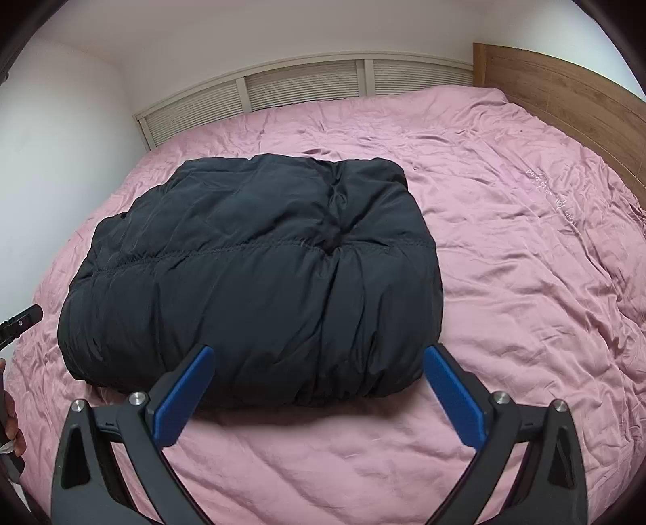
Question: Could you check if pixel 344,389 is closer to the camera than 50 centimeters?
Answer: Yep.

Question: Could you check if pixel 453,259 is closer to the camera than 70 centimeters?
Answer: Yep.

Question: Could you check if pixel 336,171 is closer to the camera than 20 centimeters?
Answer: Nope.

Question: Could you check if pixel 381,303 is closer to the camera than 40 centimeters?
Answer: Yep.

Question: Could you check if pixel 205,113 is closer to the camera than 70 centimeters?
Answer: Nope.

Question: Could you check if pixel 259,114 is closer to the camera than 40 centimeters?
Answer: Nope.

